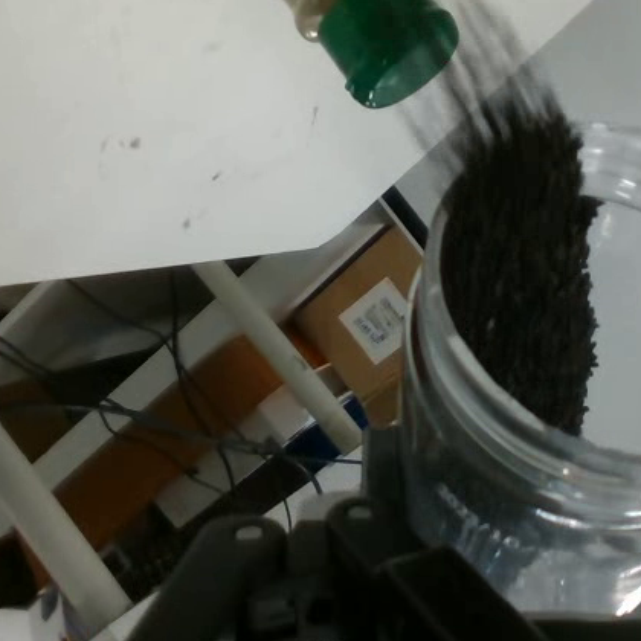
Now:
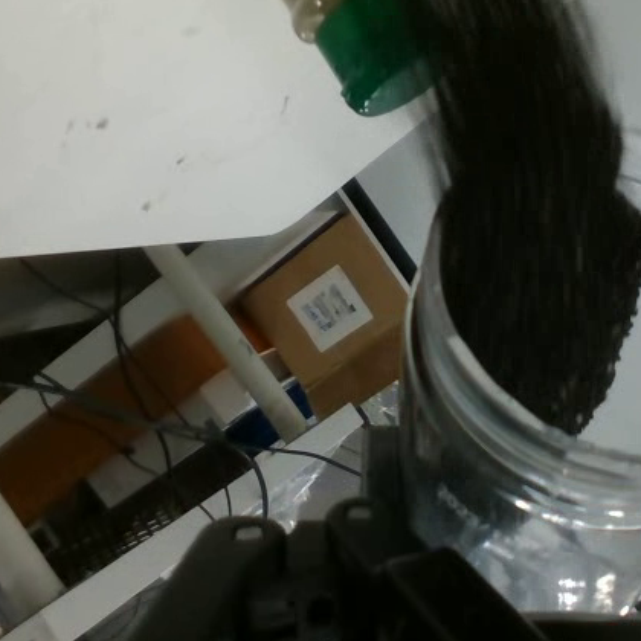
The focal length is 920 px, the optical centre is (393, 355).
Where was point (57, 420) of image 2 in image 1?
[123, 442]
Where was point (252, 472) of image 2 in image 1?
[310, 484]
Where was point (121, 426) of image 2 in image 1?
[184, 447]
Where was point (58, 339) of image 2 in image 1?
[122, 367]
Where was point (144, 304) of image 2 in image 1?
[200, 327]
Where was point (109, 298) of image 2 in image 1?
[167, 324]
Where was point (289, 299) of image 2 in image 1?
[341, 314]
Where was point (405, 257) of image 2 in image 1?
hidden
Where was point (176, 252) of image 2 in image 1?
[227, 272]
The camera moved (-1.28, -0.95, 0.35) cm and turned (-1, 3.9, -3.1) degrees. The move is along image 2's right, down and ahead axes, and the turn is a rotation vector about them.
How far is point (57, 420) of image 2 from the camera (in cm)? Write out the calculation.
In image 1: (123, 442)
Lens distortion: small
Without the rotation = (123, 442) rotated by (1, -3.9, 3.1) degrees = (50, 411)
Parallax in y = 411 − 420 = -9 px, too small to triangulate
Depth ≈ 139.8 cm
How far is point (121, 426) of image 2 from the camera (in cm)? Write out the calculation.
In image 1: (184, 447)
Lens distortion: small
Without the rotation = (184, 447) rotated by (1, -3.9, 3.1) degrees = (113, 419)
Parallax in x = 113 − 121 = -8 px, too small to triangulate
Depth ≈ 138.5 cm
